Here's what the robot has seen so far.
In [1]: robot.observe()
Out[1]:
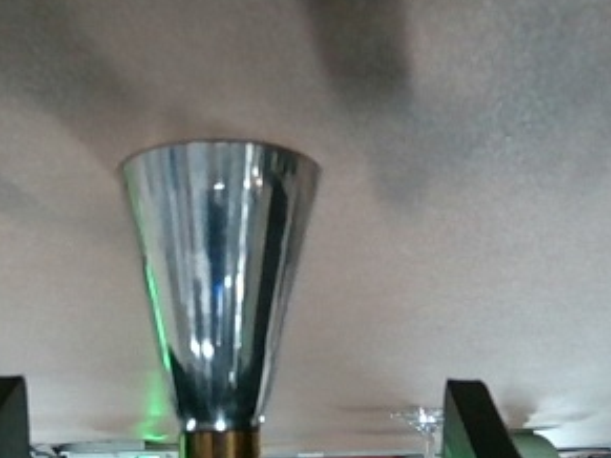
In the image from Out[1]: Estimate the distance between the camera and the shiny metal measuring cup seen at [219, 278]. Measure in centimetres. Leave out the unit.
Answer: 15.2
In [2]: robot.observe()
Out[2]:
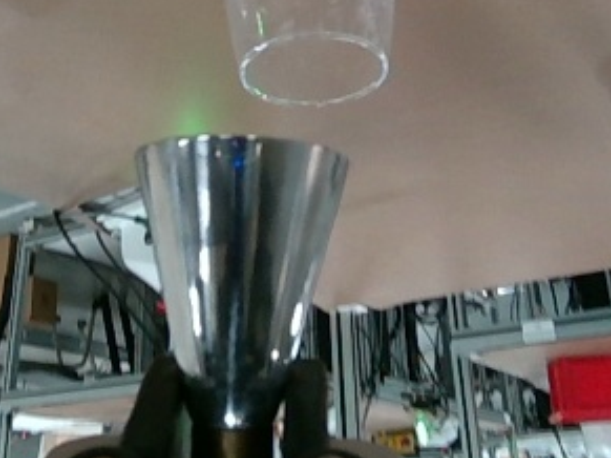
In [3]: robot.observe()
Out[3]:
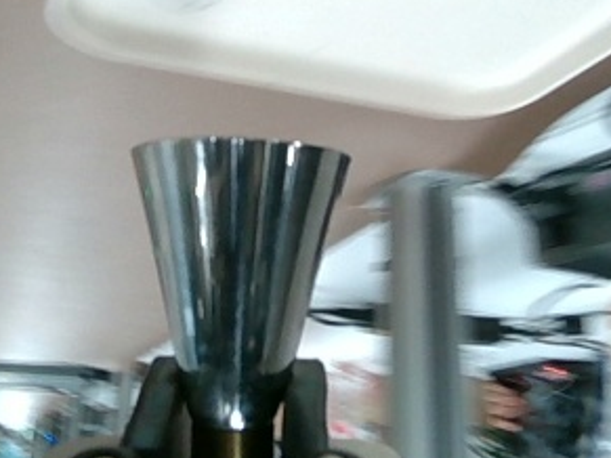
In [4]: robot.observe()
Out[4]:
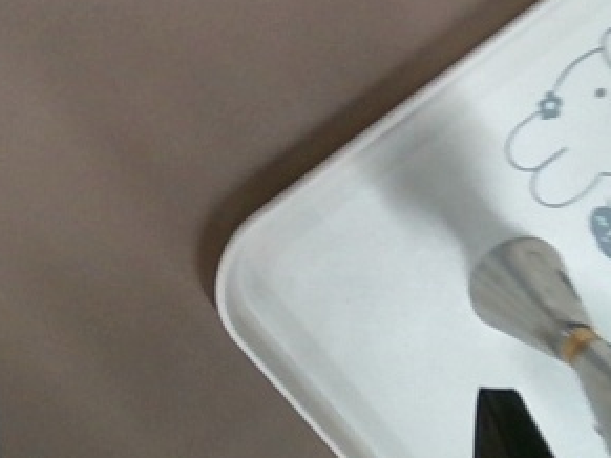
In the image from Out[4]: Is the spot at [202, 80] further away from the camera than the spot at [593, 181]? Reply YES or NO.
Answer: NO
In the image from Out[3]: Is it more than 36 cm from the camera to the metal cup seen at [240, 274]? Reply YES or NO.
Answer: NO
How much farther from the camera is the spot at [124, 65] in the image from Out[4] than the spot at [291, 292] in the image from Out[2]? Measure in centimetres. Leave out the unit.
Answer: 12.0
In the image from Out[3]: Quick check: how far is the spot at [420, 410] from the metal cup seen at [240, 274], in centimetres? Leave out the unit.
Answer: 35.4
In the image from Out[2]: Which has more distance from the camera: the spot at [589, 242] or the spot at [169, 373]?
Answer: spot at [589, 242]
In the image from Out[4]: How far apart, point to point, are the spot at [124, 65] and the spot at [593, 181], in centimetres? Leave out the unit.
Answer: 18.7
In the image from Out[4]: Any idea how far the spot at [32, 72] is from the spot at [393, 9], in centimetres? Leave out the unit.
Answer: 12.7
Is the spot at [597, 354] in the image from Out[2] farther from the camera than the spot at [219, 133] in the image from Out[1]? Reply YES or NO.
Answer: YES
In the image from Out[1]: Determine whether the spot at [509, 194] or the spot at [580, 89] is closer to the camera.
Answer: spot at [580, 89]
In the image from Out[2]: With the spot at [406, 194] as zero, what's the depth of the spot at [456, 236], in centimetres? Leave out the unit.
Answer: 18.3
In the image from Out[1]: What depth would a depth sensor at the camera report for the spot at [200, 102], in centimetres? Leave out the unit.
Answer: 12.8
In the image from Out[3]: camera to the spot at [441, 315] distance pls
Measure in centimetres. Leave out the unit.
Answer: 49.5
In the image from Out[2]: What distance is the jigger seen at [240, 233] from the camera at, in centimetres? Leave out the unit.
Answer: 14.8
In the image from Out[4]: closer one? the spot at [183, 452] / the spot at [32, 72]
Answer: spot at [32, 72]
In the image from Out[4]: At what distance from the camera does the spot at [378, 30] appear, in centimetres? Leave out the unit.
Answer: 28.6
